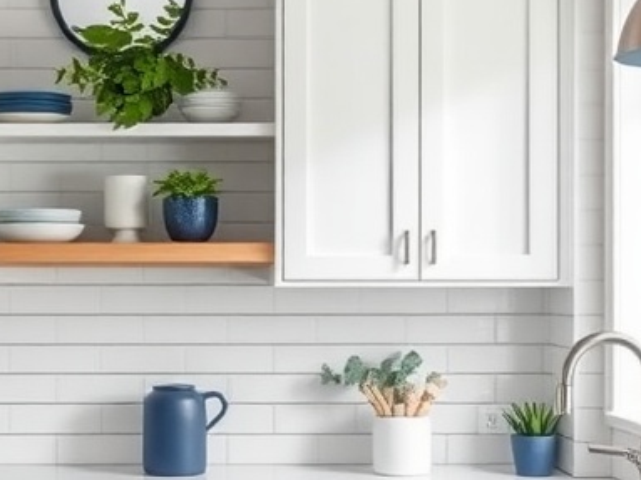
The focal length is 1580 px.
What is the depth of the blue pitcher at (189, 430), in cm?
419.9
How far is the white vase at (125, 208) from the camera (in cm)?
431.2
